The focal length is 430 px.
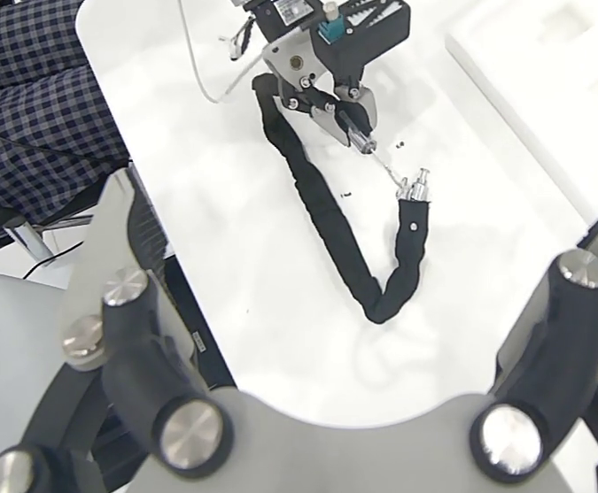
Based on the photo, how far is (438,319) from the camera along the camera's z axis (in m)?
0.441

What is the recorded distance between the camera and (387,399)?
0.459 m

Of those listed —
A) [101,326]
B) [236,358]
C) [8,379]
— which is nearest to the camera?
[101,326]

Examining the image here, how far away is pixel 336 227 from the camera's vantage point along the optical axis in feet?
1.530

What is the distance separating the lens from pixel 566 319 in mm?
72

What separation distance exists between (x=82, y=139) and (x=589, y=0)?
2.418 feet

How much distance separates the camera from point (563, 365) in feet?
0.227

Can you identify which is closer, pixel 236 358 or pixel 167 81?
pixel 236 358

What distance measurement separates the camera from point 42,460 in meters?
0.081

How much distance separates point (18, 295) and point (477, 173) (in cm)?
47.6

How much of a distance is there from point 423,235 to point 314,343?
0.163 meters

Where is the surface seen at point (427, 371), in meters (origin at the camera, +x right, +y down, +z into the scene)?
(0.128, 0.124, 0.446)

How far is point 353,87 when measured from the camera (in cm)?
36.6

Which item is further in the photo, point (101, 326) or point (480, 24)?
point (480, 24)

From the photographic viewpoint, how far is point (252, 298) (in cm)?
51.1

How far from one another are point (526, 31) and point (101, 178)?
0.692 metres

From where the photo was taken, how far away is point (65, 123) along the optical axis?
68.8 centimetres

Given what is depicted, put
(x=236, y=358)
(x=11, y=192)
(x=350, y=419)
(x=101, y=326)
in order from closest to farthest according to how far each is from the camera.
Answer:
1. (x=101, y=326)
2. (x=350, y=419)
3. (x=236, y=358)
4. (x=11, y=192)

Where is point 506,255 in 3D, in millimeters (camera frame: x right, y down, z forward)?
(208, 12, 416)

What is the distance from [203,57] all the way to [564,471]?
608mm

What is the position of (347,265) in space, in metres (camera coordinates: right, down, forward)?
(0.050, 0.018, 0.460)

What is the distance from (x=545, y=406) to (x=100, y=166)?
2.575 ft

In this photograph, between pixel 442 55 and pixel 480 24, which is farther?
pixel 442 55
